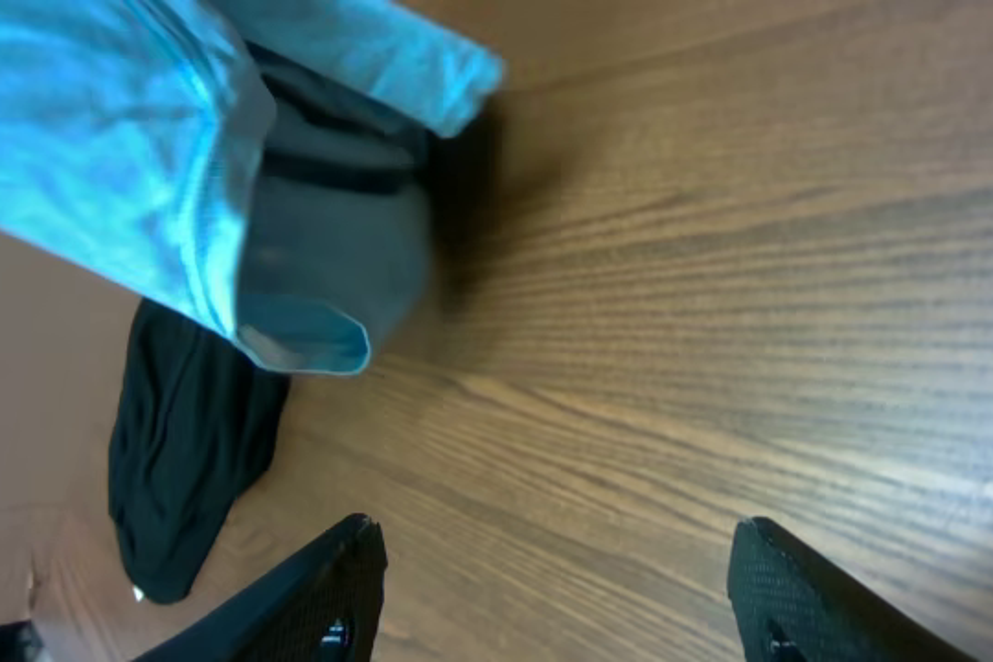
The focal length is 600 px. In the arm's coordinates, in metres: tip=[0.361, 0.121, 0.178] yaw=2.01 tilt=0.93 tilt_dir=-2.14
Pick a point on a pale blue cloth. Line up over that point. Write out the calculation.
Pale blue cloth: at (125, 103)
Spot straight below the gripper: (826, 534)
Error right in the image ≈ -0.185 m
Error up in the image ≈ 0.154 m
Image right, in the arm's axes = (cos(yaw), sin(yaw)) = (cos(2.01), sin(2.01)) = (-0.425, 0.905)
Image up, in the arm's axes = (-sin(yaw), cos(yaw)) = (-0.905, -0.425)
Move = error right × image right + error up × image up = -0.185 × (-0.425, 0.905) + 0.154 × (-0.905, -0.425) = (-0.061, -0.233) m
Target = tip + move = (0.361, 0.121) + (-0.061, -0.233) = (0.300, -0.112) m
Distance to move = √((-0.061)² + (-0.233)²) = 0.241 m
Lined up before moving (within 0.02 m)? 0.241 ≥ 0.02, so no
